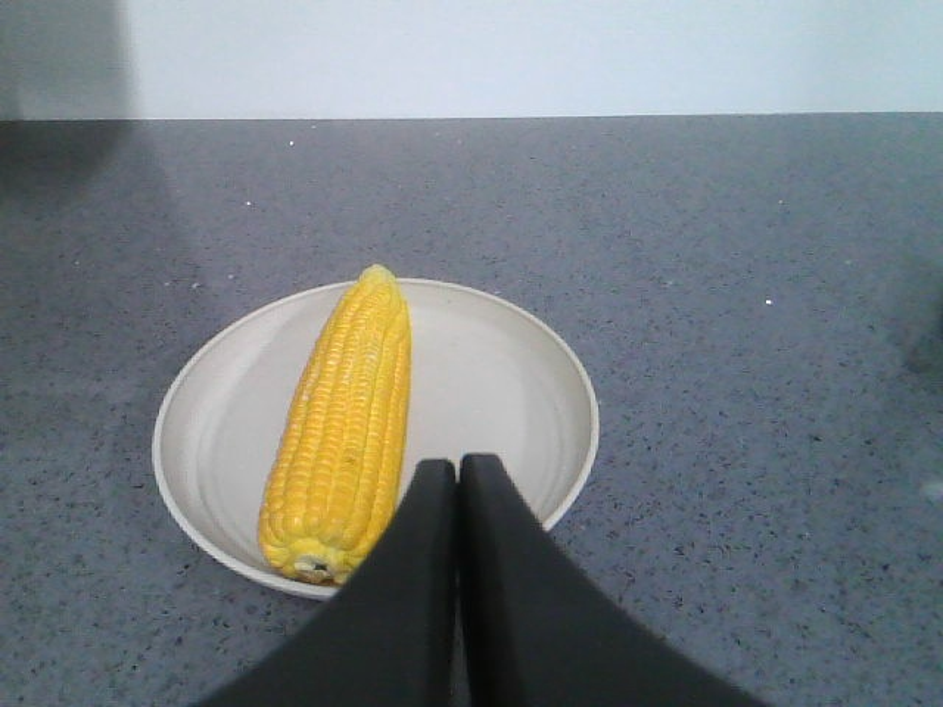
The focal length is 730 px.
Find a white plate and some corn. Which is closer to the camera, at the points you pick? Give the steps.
White plate: at (503, 389), depth ≈ 37.2 cm
Corn: at (332, 489), depth ≈ 26.4 cm
Compare the depths: 26.4 < 37.2
Answer: corn
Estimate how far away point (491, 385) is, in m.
0.376
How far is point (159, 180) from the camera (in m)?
0.572
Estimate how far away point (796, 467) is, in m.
0.339
